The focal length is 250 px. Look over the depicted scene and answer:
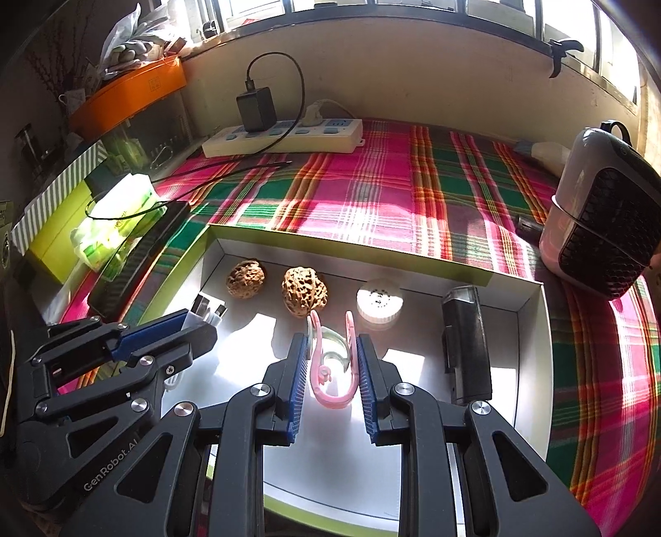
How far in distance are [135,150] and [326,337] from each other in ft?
1.55

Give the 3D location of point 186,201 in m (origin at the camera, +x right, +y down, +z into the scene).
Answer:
(-0.164, -0.087, 0.252)

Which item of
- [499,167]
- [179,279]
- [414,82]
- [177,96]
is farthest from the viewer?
[177,96]

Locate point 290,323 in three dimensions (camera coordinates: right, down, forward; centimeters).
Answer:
(-2.4, 3.0, 16.1)

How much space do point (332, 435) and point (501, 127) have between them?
1.576 feet

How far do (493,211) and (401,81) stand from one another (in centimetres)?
26.9

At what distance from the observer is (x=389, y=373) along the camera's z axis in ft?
0.29

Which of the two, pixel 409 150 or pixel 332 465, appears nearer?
pixel 332 465

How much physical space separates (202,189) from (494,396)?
364 mm

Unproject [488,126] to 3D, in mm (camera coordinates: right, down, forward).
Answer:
(270, -254, 309)

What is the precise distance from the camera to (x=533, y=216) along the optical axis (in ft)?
0.67

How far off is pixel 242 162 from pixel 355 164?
164 mm

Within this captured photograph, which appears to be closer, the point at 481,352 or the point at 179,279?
the point at 481,352

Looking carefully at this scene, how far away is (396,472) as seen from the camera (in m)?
0.10

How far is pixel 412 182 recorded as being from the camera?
24.6 centimetres

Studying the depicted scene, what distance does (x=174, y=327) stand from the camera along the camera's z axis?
0.417 feet

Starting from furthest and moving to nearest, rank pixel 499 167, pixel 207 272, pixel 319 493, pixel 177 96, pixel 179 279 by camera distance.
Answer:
pixel 177 96 → pixel 499 167 → pixel 207 272 → pixel 179 279 → pixel 319 493

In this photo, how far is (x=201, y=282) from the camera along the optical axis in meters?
0.18

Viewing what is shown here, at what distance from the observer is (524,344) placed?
0.398ft

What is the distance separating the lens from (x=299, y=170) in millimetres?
277

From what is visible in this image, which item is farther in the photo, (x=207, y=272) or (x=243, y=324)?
(x=207, y=272)

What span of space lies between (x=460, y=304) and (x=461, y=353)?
0.092 ft

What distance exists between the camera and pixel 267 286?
0.588 ft
